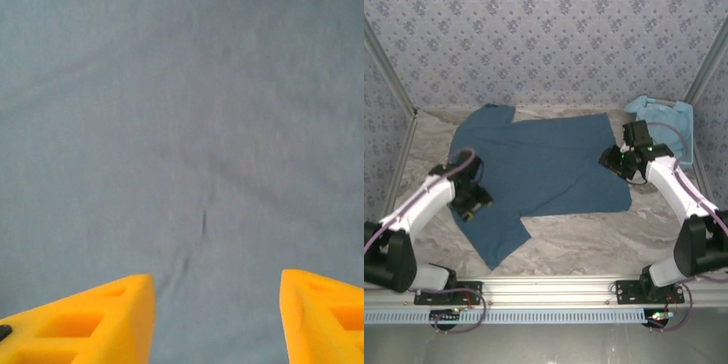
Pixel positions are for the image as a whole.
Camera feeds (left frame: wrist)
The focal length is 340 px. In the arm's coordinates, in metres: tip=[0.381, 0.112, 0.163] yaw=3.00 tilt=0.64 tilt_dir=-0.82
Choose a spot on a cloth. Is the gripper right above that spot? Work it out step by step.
Cloth: pixel (212, 124)
Where the gripper would land: (328, 200)
Offset right in the picture ≈ -0.084 m
Offset up in the picture ≈ 0.052 m
Picture right, in the arm's axes = (cos(yaw), sin(yaw)) = (cos(3.00), sin(3.00)) = (-0.990, 0.141)
Picture up, in the arm's axes = (-sin(yaw), cos(yaw)) = (-0.141, -0.990)
Move = offset right × picture right + offset up × picture up = -0.084 × (-0.990, 0.141) + 0.052 × (-0.141, -0.990) = (0.076, -0.063) m
Goal = tip + move = (0.381, 0.112) + (0.076, -0.063) = (0.457, 0.049) m
Distance to move = √(0.076² + (-0.063)²) = 0.099 m
Lined up (within 0.02 m)? 0.099 ≥ 0.02, so no
